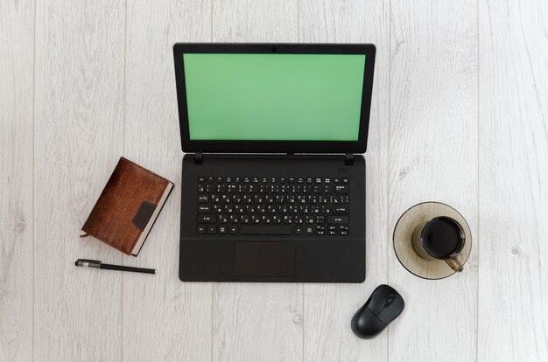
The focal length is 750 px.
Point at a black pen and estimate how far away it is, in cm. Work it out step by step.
Location: (110, 266)
Edge pixels: (75, 262), (155, 272)
Size in pixels = sqrt((155 - 75)^2 + (272 - 262)^2) = 81 px
True size: about 14.4 cm
Depth = focal length * true size / size in pixels = 750 * 14.4 / 81 = 133.3 cm
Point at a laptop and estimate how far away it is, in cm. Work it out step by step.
Location: (273, 162)
Edge pixels: (271, 281), (275, 45)
Size in pixels = sqrt((275 - 271)^2 + (281 - 45)^2) = 236 px
True size: about 42.0 cm
Depth = focal length * true size / size in pixels = 750 * 42.0 / 236 = 133.5 cm
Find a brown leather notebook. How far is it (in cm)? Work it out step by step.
Location: (128, 207)
Edge pixels: (107, 243), (149, 170)
Size in pixels = sqrt((149 - 107)^2 + (243 - 170)^2) = 84 px
True size: about 15.1 cm
Depth = focal length * true size / size in pixels = 750 * 15.1 / 84 = 134.8 cm
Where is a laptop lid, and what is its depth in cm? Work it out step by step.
Location: (273, 97)
Edge pixels: (177, 97), (369, 97)
Size in pixels = 369 - 177 = 192 px
True size: about 32.9 cm
Depth = focal length * true size / size in pixels = 750 * 32.9 / 192 = 128.5 cm
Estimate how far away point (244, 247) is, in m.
1.327
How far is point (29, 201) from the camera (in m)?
1.364
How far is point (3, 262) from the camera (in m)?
1.356
